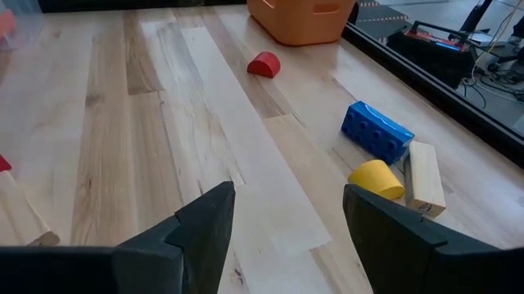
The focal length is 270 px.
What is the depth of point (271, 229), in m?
0.199
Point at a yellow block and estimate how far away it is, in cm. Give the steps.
Pixel: (373, 176)
Opposite edges: (359, 168), (404, 189)
Size in pixels = √((404 − 359)² + (189 − 168)²) = 50 px
Real size ≈ 3.9 cm
Distance = focal length × real size ÷ size in pixels = 270 × 3.9 ÷ 50 = 21.1 cm
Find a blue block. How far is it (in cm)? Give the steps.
Pixel: (381, 135)
Opposite edges: (345, 114), (405, 152)
Size in pixels = √((405 − 345)² + (152 − 114)²) = 71 px
Real size ≈ 6.6 cm
Distance = focal length × real size ÷ size in pixels = 270 × 6.6 ÷ 71 = 25.1 cm
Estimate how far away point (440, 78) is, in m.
1.765
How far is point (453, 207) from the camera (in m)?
0.226
